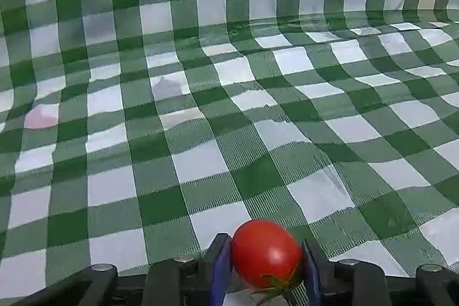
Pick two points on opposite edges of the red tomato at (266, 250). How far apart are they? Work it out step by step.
Real size ≈ 2.6 cm
Edges: (260, 289), (272, 222)
Size in the image = √((272 - 260)² + (289 - 222)²) = 68 px
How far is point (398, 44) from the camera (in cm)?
38.9
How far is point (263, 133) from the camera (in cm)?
26.5
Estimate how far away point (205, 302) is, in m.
0.095
